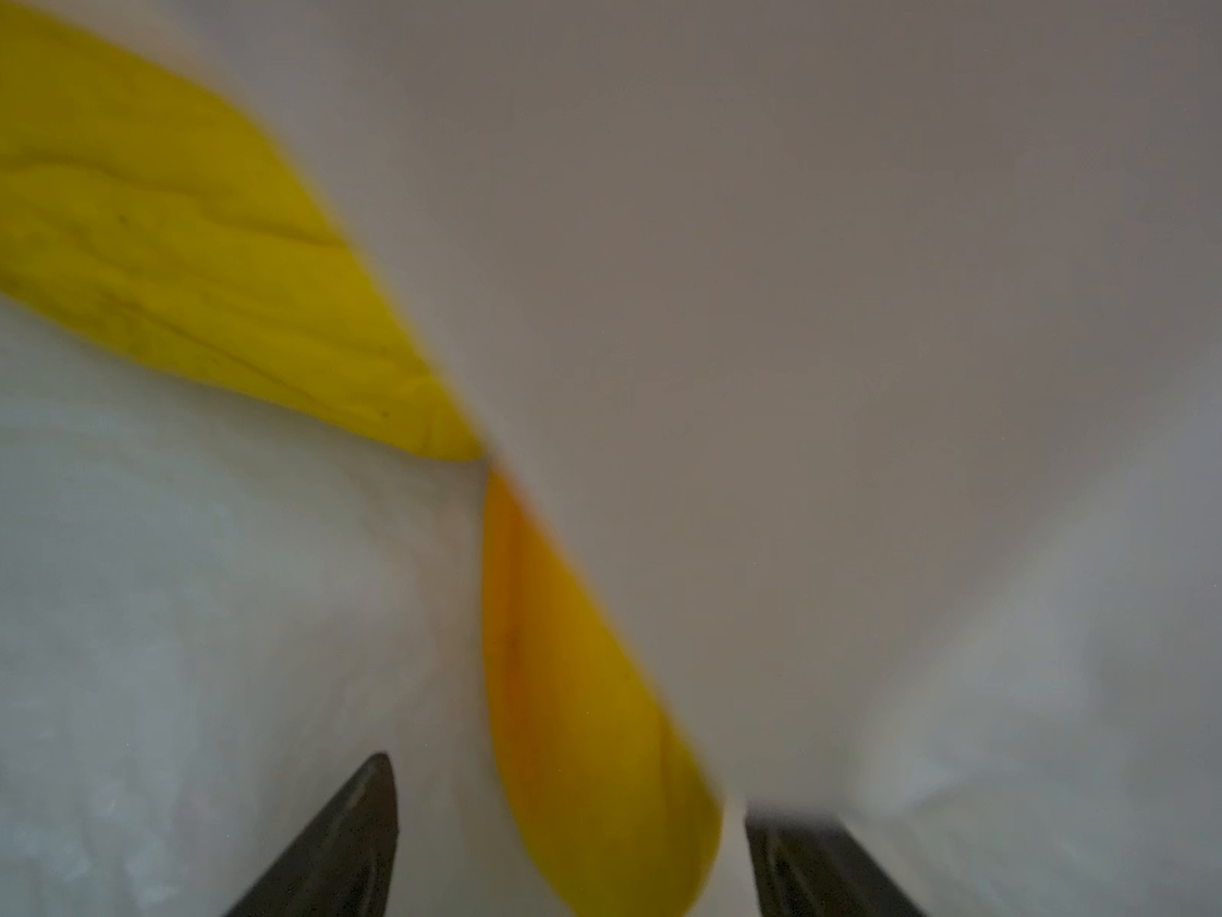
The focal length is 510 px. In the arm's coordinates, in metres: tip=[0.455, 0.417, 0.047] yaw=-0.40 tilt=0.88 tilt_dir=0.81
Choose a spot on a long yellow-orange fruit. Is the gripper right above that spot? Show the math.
Long yellow-orange fruit: at (615, 807)
Spot straight below the gripper: (515, 757)
Error right in the image ≈ 0.017 m
Error up in the image ≈ -0.008 m
Image right, in the arm's axes = (cos(yaw), sin(yaw)) = (cos(-0.40), sin(-0.40)) = (0.921, -0.389)
Image up, in the arm's axes = (-sin(yaw), cos(yaw)) = (0.389, 0.921)
Move = error right × image right + error up × image up = 0.017 × (0.921, -0.389) + (-0.008) × (0.389, 0.921) = (0.013, -0.014) m
New position = tip + move = (0.455, 0.417) + (0.013, -0.014) = (0.468, 0.403) m
Distance to move = √(0.013² + (-0.014)²) = 0.019 m
Lined up (within 0.02 m)? 0.019 < 0.02, so yes
